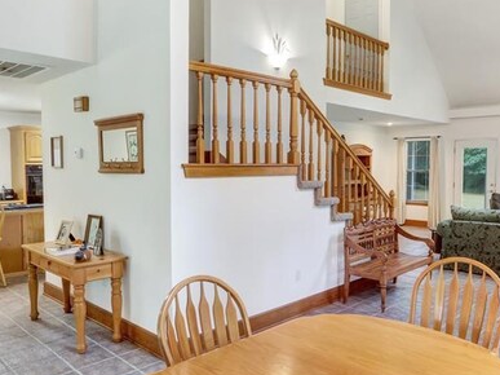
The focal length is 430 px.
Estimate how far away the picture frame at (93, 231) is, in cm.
380.1
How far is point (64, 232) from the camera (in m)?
4.176
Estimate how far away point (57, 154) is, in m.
4.559
